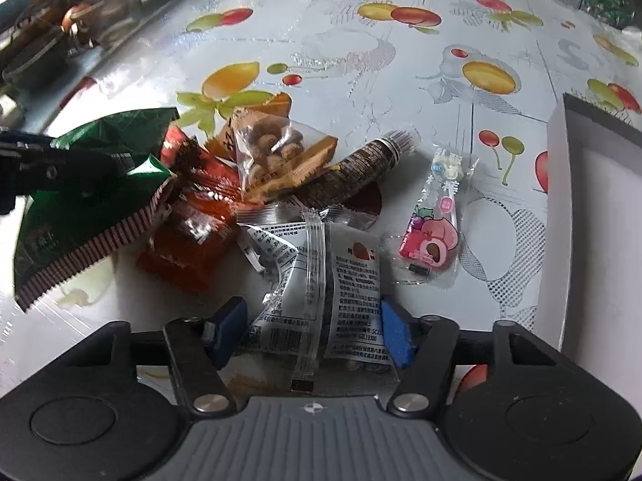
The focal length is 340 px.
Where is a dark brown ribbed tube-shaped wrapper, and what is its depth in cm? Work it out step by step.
Location: (369, 160)
Endpoints: (350, 154), (368, 183)
Span in the image = sqrt((368 - 350)^2 + (183 - 154)^2) = 34 px
Physical span: about 2.1 cm
Distance = focal length * physical span / span in the image = 340 * 2.1 / 34 = 21.0 cm
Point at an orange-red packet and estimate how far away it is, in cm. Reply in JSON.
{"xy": [187, 238], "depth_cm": 18.3}
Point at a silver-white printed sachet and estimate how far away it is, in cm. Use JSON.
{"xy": [342, 296], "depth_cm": 13.2}
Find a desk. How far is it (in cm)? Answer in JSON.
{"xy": [351, 46], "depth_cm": 30.9}
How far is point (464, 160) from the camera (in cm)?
21.0
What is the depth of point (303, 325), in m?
0.13
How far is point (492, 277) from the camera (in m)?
0.17
